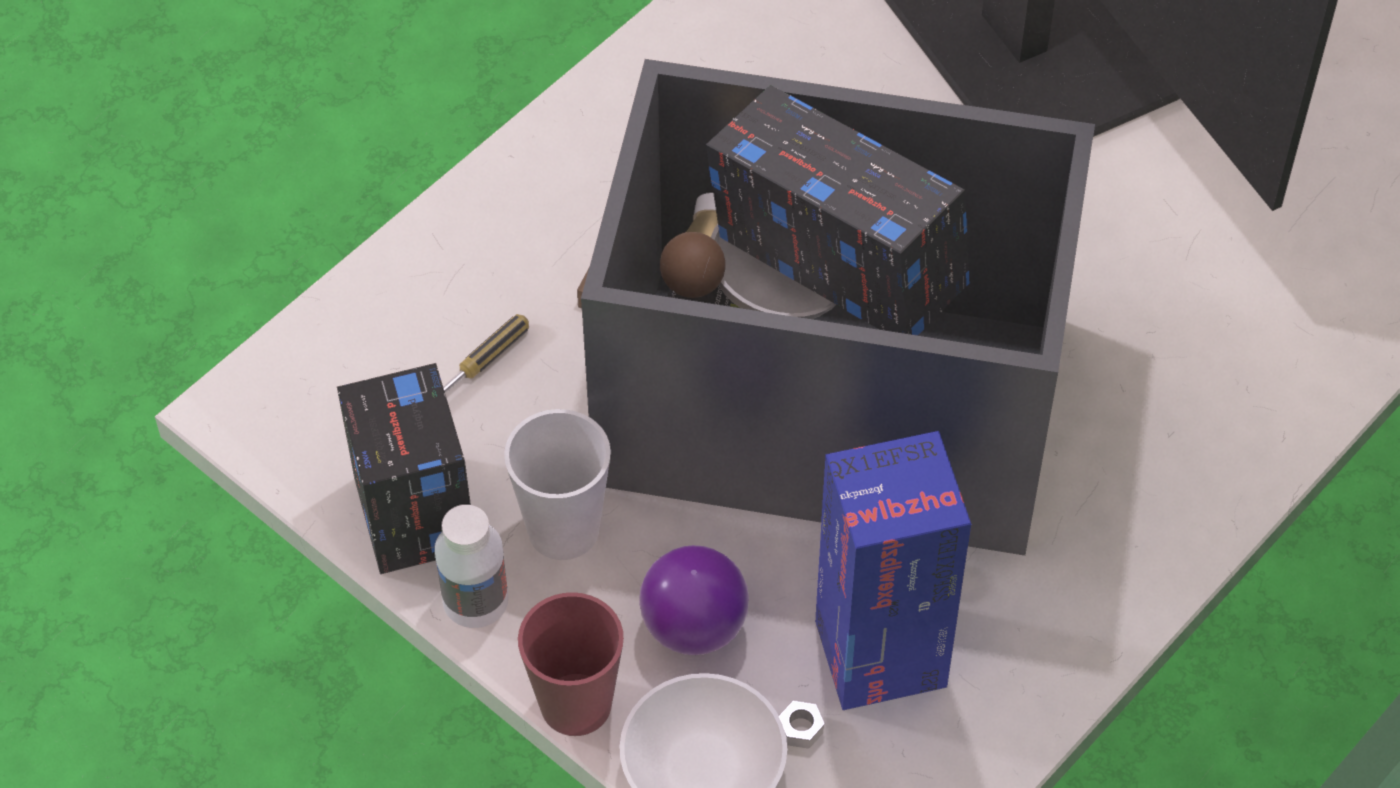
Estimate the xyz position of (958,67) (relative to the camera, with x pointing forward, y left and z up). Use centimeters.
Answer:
(216.4, -19.6, 24.8)

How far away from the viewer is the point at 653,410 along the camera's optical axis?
6.151ft

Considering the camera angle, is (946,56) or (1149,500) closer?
(1149,500)

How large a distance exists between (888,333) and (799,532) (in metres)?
0.23

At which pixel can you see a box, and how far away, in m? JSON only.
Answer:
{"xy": [404, 462], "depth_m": 1.842}

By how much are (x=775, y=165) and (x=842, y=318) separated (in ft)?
0.84

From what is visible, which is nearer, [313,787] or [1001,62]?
[1001,62]

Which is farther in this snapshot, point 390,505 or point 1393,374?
point 1393,374

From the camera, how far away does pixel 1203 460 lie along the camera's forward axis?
197.8 cm

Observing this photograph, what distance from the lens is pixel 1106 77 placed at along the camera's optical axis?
215.8 cm

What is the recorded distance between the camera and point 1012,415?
1.80 metres

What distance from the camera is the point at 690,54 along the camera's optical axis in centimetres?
218.5

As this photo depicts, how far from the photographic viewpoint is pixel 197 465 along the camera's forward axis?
2007mm

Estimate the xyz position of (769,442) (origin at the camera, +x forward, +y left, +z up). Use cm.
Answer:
(188.0, -4.6, -3.2)

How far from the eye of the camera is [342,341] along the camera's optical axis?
6.679 ft

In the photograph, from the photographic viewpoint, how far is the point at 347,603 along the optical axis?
2.77 metres

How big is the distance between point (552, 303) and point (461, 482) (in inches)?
9.13

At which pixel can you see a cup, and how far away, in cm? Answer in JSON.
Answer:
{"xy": [572, 653], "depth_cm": 186.3}

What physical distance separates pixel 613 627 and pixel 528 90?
1407mm
